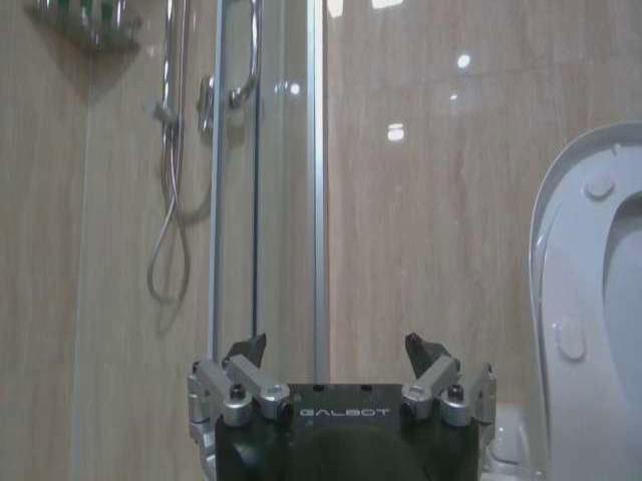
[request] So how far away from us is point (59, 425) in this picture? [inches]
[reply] 40.6 inches.
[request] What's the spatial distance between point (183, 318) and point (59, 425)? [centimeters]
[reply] 48.6 centimeters.
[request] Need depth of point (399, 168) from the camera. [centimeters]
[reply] 87.9 centimeters.
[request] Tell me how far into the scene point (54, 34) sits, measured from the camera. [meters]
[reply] 1.057 meters.
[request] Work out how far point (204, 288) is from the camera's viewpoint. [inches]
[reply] 39.2 inches.
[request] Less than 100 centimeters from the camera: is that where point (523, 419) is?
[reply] Yes.
